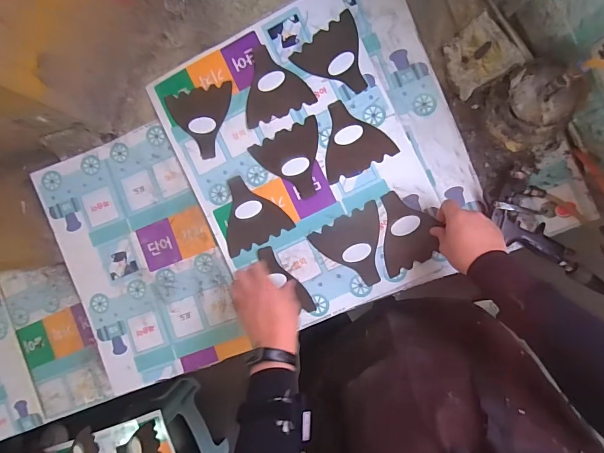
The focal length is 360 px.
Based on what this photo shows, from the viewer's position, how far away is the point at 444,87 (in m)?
0.591

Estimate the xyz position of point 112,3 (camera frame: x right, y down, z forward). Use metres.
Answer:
(-0.290, -0.342, 0.558)

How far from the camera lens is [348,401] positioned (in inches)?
18.70

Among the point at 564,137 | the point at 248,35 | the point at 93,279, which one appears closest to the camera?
the point at 564,137

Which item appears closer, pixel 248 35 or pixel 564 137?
pixel 564 137

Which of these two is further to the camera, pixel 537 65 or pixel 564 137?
pixel 564 137

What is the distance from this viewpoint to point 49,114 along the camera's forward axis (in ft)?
1.960

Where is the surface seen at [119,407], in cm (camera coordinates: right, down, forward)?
(-65.9, 65.2, 132.5)

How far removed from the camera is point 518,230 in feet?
1.848

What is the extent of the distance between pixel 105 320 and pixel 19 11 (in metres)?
0.513

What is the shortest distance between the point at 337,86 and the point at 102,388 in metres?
0.713

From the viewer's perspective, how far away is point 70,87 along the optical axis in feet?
1.908

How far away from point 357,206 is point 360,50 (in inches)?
10.44

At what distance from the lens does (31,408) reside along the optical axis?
73.4 cm

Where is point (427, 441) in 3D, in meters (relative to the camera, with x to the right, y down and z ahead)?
(0.121, 0.206, 0.351)

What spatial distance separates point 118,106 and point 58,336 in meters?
0.462

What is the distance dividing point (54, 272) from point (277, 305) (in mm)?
493

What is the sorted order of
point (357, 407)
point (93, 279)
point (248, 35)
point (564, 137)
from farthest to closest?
1. point (93, 279)
2. point (248, 35)
3. point (564, 137)
4. point (357, 407)

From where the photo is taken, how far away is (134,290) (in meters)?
0.693

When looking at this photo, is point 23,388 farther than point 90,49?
Yes

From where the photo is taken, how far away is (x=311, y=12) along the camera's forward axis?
0.618 m

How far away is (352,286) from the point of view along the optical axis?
24.32 inches

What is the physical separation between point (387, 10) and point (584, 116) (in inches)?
13.60
